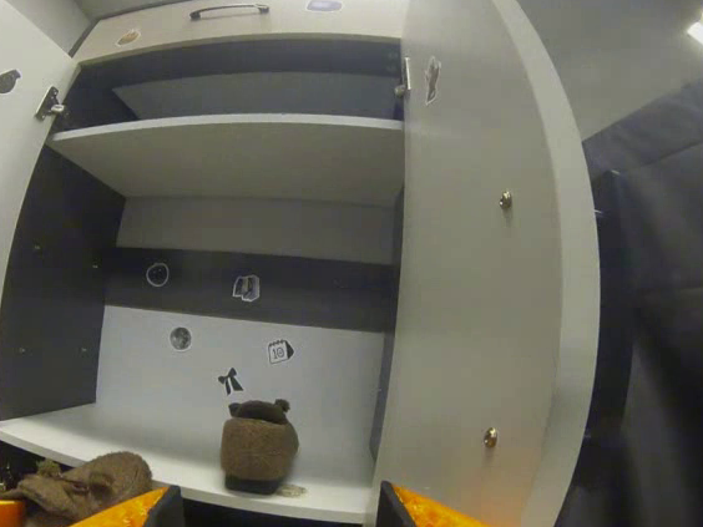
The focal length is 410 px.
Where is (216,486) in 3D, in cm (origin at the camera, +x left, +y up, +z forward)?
(13.6, -26.5, 33.9)

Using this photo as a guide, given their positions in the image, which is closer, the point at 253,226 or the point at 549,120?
the point at 549,120

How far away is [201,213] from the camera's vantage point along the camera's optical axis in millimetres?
705

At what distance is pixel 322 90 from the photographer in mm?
615

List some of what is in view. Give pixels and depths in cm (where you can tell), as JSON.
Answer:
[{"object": "held shoe", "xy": [95, 482]}, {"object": "shelved shoe", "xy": [259, 446], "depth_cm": 34.6}]

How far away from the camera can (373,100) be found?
639mm

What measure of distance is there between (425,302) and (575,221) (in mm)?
164

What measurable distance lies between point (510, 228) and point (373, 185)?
19.56 inches

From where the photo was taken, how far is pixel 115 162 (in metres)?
0.53

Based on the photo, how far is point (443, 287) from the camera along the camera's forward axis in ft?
0.77

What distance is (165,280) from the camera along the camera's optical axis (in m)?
0.67

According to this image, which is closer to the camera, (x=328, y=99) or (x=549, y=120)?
(x=549, y=120)

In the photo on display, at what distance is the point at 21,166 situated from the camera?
38.5cm

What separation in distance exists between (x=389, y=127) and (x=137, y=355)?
1.964ft

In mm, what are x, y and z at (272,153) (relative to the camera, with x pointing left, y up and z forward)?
(104, 177, 533)

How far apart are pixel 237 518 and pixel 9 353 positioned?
48.1 cm

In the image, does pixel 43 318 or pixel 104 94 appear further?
pixel 104 94

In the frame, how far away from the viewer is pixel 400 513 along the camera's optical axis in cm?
11.1
